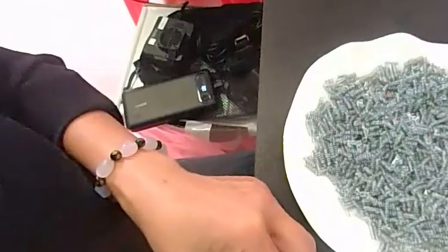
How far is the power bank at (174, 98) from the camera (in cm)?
63.7
